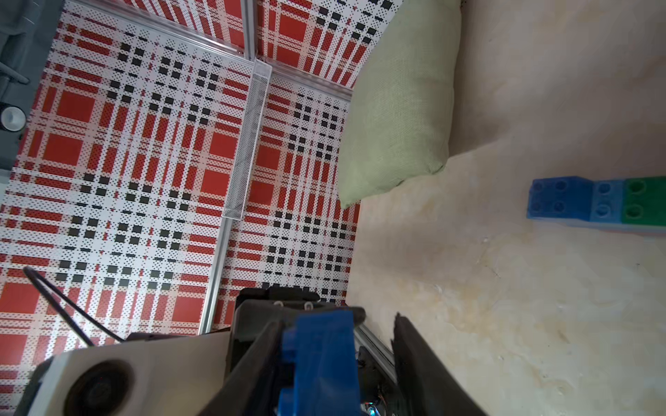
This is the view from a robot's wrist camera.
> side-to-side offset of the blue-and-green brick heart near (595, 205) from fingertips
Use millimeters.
right 201 mm
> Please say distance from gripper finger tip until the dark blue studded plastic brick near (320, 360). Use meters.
0.023 m
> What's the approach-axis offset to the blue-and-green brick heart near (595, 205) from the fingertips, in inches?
4.0 in
